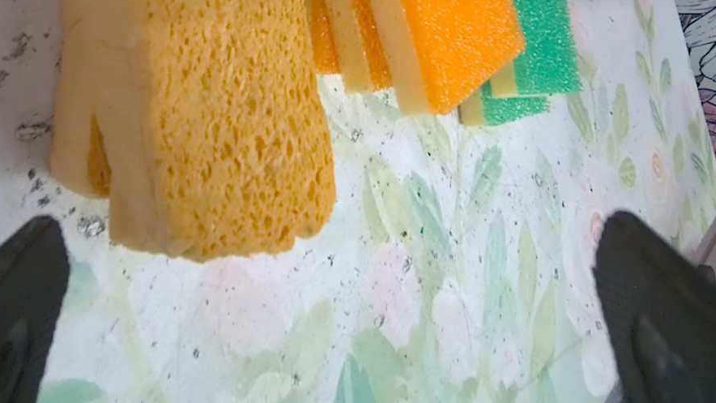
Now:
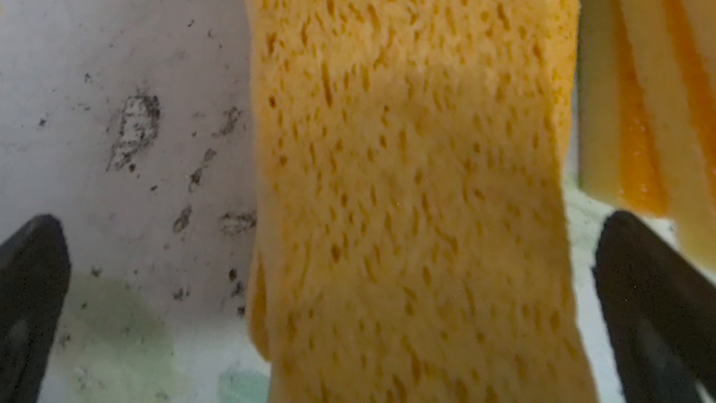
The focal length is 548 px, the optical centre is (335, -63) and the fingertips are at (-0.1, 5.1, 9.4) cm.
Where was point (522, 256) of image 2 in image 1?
[289, 62]
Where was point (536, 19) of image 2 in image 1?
out of view
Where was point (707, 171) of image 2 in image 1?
[361, 32]
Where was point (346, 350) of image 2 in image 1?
[195, 130]
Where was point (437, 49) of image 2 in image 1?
out of view
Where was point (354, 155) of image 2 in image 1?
[191, 12]
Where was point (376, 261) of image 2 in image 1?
[208, 76]
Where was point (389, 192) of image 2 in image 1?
[212, 35]
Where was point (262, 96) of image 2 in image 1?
out of view
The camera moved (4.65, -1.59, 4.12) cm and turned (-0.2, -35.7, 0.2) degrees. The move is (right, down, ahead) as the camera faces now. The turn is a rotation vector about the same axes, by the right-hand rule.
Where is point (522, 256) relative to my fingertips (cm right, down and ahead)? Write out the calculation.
Same point in image 1: (289, 62)
Lens distortion: small
With the camera's turn undone = (289, 62) rotated by (0.2, 35.7, -0.2) degrees = (663, 79)
Parallax in y = 79 − 256 = -177 px
Pixels from centre = 79 − (-63) = 142 px
Depth = (focal length × move down − pixels from centre × move ahead) / parallax = (548 × (-1.59) − 142 × 4.12) / (-177) = (-871.32 − 585.04) / (-177) = -1456.36 / (-177) = 8.2 cm
Right of the camera ≈ 2.8 cm
Down from the camera ≈ 4.5 cm
Offset = (right, down, depth) − fingertips = (2.8, 4.5, 8.2) − (-0.1, 5.1, 9.4) = (2.9, -0.6, -1.2) cm
Is that point where the fingertips would close? maybe
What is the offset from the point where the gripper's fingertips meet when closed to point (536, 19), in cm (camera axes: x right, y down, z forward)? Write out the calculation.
Same point in image 1: out of view, so can't triangulate
Depth ≈ 9.3 cm
Right of the camera = (x − centre x) × depth / focal length = (536 − 335) × 9.3 / 548 = 3.4 cm
Down from the camera = (y − centre y) × depth / focal length = (19 − (-63)) × 9.3 / 548 = 1.4 cm
Offset = (right, down, depth) − fingertips = (3.4, 1.4, 9.3) − (-0.1, 5.1, 9.4) = (3.5, -3.7, -0.1) cm
Is that point where the fingertips would close? no
